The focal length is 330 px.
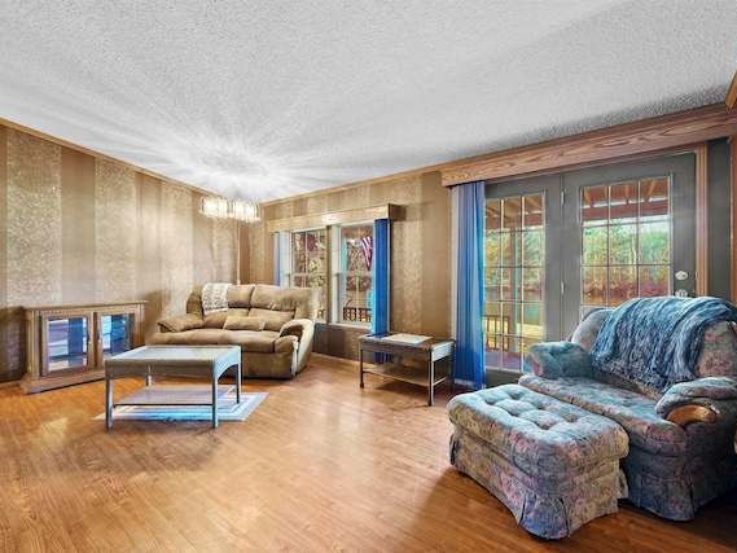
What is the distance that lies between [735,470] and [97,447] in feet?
13.0

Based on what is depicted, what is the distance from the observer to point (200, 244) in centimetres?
537

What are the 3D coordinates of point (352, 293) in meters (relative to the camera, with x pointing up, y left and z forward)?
(-0.25, 0.22, 4.97)

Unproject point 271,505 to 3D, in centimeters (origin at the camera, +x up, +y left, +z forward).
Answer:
(-122, 51, 178)

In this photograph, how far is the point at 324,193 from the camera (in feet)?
16.4

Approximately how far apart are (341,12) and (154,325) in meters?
4.65

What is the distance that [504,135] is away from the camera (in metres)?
3.11

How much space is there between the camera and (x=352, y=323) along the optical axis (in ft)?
16.2

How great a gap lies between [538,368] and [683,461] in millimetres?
923

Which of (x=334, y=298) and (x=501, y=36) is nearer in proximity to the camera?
(x=501, y=36)

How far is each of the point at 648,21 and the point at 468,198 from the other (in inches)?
79.6

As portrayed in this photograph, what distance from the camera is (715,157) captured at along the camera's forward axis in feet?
8.12

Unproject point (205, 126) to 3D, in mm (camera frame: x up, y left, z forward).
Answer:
(1362, 1475, 3051)

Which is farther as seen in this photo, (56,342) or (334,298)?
(334,298)

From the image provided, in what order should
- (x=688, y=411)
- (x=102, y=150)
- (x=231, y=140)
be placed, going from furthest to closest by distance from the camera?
(x=102, y=150) → (x=231, y=140) → (x=688, y=411)

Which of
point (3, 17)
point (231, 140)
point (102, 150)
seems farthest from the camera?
point (102, 150)

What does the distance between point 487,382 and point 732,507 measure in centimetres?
198

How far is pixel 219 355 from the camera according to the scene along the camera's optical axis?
2.86m

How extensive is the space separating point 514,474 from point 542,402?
538 mm

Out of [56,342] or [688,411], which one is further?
[56,342]

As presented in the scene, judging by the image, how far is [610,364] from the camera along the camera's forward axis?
2318 mm

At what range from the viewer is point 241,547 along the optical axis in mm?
1511

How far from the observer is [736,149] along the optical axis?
2.33 metres
